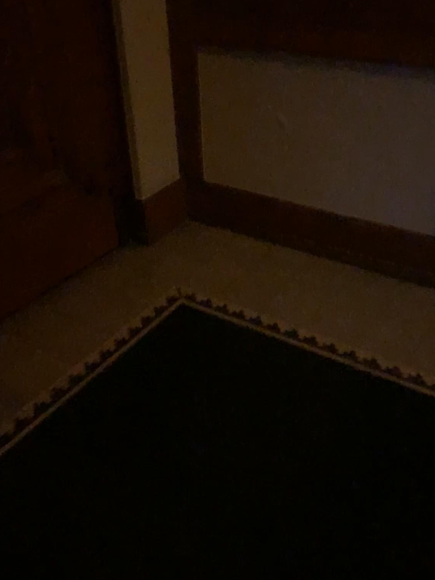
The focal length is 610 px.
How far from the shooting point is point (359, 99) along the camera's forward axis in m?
2.35

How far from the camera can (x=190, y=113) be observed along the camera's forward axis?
2.84m

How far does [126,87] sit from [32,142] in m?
0.50

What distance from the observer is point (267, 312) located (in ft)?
8.06

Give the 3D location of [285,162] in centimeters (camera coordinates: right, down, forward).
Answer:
(30, -57, 269)

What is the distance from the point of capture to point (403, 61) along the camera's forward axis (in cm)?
216

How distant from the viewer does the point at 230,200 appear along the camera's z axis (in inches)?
116

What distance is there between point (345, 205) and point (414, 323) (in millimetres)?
598

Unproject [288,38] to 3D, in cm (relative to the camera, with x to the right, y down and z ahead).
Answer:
(28, -99, 236)

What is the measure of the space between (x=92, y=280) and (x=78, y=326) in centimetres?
34

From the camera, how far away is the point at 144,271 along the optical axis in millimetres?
2744

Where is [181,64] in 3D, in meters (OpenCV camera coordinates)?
(-0.16, -1.01, 2.72)

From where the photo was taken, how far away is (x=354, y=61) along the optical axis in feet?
7.45

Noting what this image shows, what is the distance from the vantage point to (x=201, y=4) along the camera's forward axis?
251 cm

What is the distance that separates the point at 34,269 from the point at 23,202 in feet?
0.93

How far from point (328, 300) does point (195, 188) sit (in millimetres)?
939

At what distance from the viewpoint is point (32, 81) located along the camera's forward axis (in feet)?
7.18

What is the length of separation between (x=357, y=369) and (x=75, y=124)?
145cm
